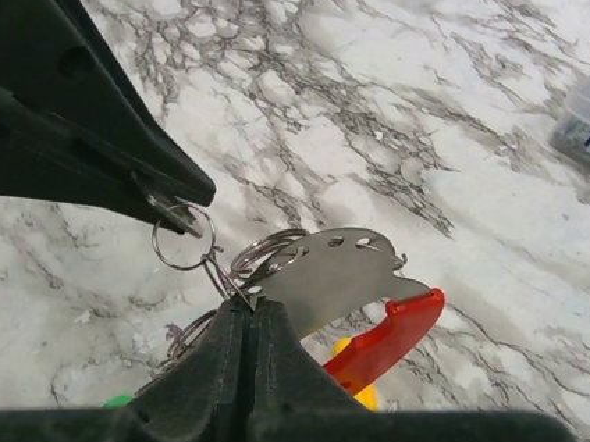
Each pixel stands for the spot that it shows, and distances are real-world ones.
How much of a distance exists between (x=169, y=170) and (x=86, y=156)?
0.98 inches

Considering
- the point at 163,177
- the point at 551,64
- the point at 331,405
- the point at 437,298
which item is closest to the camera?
the point at 331,405

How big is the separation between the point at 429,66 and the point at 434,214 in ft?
0.51

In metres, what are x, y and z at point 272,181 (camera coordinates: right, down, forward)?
(-0.015, -0.025, 0.345)

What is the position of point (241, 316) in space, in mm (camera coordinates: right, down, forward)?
(-13, 22, 127)

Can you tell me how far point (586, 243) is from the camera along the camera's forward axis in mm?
338

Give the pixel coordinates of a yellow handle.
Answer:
(368, 396)

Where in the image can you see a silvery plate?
(336,271)

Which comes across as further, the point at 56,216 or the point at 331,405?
the point at 56,216

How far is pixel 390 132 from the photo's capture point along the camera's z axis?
1.259 feet

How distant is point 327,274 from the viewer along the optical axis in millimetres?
156

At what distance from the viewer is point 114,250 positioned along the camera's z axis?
0.989ft

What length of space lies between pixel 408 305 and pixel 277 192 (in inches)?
6.84

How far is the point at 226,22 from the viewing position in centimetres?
44.8

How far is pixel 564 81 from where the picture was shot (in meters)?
0.44

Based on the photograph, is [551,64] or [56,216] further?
[551,64]

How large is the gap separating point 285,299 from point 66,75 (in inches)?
3.19

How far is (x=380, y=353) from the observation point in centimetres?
18.7

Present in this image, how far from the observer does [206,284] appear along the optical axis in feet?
0.96
